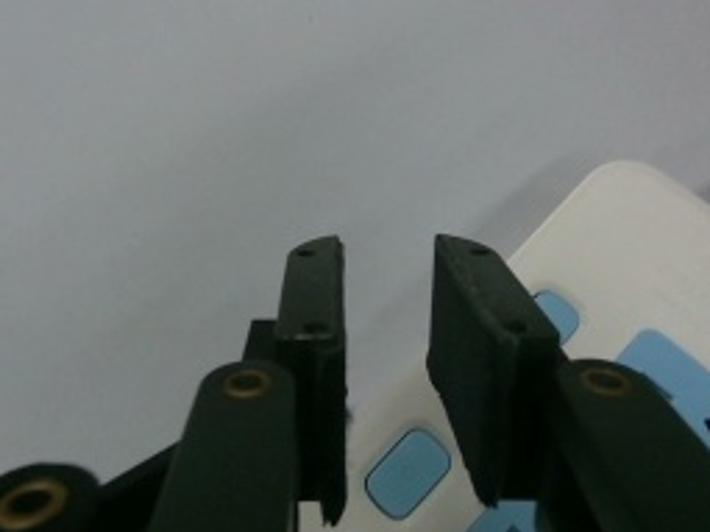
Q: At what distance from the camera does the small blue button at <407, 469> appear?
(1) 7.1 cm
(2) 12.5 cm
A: (2) 12.5 cm
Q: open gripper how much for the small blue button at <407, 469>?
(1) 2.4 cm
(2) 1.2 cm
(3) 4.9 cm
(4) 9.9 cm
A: (2) 1.2 cm
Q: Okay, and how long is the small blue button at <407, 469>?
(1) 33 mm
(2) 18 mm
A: (2) 18 mm
